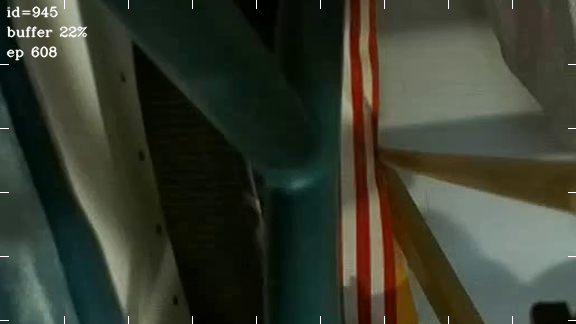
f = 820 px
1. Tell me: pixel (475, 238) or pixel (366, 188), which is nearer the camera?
Pixel (366, 188).
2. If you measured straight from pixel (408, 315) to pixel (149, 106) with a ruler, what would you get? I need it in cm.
~21.6 cm.
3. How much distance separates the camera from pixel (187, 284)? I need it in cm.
~31.4 cm.
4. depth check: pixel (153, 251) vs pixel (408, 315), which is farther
Pixel (408, 315).
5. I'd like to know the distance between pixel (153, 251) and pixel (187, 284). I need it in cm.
~3.3 cm.
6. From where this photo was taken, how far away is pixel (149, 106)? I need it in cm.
~30.7 cm.
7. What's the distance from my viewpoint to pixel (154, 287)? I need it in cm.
~34.0 cm.
